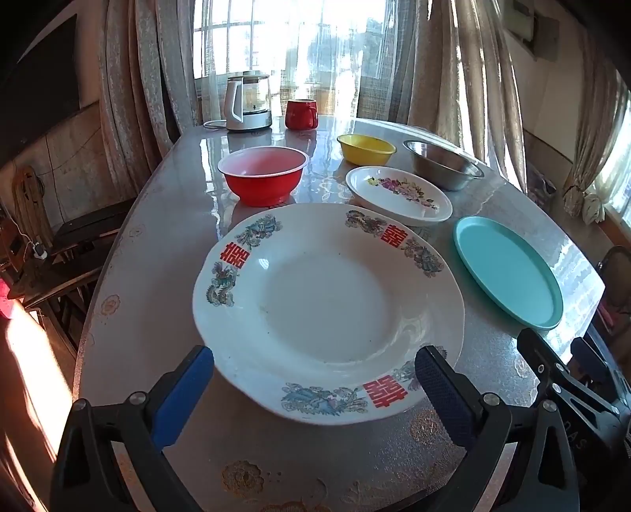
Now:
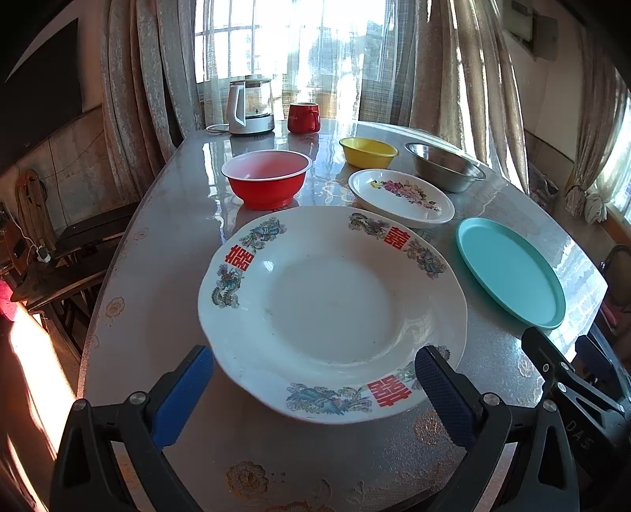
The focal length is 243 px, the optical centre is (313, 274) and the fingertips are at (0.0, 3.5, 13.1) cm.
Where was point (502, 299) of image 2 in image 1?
[500, 299]
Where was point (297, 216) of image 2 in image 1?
[293, 213]
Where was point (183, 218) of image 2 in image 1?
[180, 215]
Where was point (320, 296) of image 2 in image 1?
[316, 294]
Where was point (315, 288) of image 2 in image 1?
[311, 287]
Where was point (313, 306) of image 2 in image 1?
[309, 304]
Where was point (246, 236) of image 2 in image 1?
[242, 233]
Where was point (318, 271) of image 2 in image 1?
[315, 268]
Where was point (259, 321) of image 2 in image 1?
[255, 320]
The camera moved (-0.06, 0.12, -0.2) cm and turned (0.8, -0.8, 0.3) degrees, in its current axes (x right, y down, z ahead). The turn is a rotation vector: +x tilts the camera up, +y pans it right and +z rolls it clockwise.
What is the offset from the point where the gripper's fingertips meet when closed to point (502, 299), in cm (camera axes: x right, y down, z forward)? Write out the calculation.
Match in image 1: (500, 299)
Lens distortion: too large to triangulate
Depth by eye ~ 21.0 cm
Right of the camera ~ 21.3 cm
Down from the camera ~ 2.7 cm
From the fingertips = (right, down, depth) - fingertips = (21.3, 2.7, 21.0) - (0.0, 3.5, 13.1) = (21.3, -0.8, 7.9) cm
Between the fingers? no
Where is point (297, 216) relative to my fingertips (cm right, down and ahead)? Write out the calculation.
Match in image 1: (293, 213)
Lens distortion: small
With the camera's turn undone = (293, 213) rotated by (-0.8, 0.8, -0.3) degrees = (296, 217)
Shift in x = 296 - 297 = -1 px, too small to triangulate
Depth by eye ~ 22.9 cm
Right of the camera = (x - centre x) * depth / focal length = (297 - 313) * 22.9 / 243 = -1.5 cm
Down from the camera = (y - centre y) * depth / focal length = (216 - 274) * 22.9 / 243 = -5.5 cm
From the fingertips = (right, down, depth) - fingertips = (-1.5, -5.5, 22.9) - (0.0, 3.5, 13.1) = (-1.5, -9.0, 9.8) cm
Between the fingers? no
